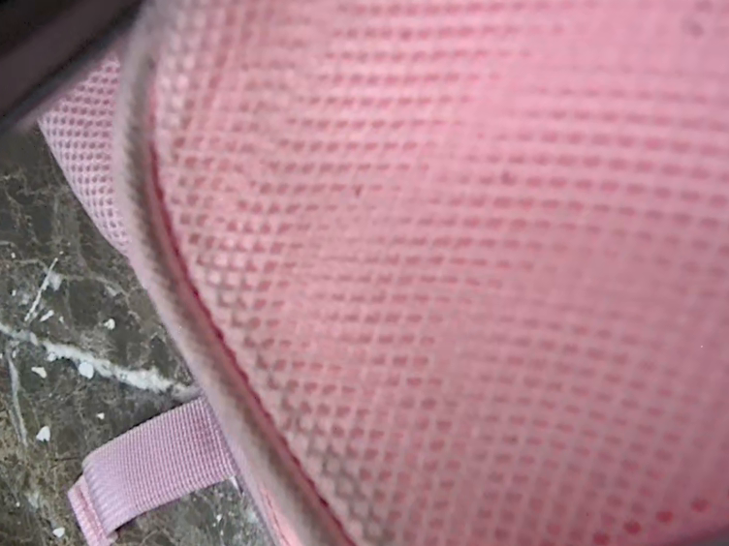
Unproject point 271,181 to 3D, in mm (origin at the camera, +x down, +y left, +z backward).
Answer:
(-9, 10, -68)

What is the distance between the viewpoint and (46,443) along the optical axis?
245 mm

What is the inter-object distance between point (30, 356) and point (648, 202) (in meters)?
0.25

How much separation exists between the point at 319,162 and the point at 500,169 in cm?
1.8

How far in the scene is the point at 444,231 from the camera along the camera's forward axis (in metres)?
0.06

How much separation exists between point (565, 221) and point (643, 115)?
0.41 inches

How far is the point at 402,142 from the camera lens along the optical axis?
64 mm

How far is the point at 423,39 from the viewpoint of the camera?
6.3 centimetres

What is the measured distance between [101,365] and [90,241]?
0.04 metres

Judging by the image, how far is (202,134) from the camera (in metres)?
0.07

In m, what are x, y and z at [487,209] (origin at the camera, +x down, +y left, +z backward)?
(-0.006, -0.011, -0.063)

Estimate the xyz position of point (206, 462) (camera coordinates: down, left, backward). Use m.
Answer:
(0.057, 0.051, -0.205)

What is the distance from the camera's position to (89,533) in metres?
0.23

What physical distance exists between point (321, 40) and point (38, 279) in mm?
223

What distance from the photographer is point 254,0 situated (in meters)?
0.07

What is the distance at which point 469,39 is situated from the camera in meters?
0.06

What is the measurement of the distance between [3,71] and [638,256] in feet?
0.19

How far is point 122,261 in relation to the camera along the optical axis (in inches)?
8.84
